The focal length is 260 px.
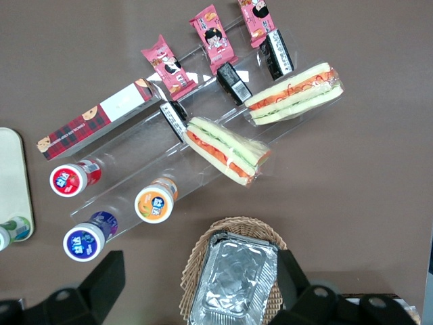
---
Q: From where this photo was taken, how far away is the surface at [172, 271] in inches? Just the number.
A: 25.1
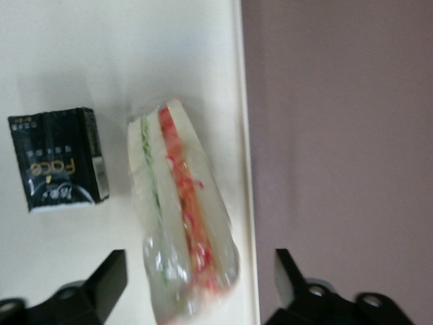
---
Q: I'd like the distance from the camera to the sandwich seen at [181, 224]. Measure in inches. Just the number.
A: 5.5
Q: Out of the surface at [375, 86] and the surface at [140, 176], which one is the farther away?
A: surface at [375, 86]
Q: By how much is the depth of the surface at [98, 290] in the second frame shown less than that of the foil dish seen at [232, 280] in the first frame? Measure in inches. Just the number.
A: 18.6
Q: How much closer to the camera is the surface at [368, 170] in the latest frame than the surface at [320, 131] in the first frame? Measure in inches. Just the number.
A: 14.6
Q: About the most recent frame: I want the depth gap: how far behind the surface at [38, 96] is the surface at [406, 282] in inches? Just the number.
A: 1.4
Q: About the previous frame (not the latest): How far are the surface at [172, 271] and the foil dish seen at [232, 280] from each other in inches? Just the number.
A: 6.2
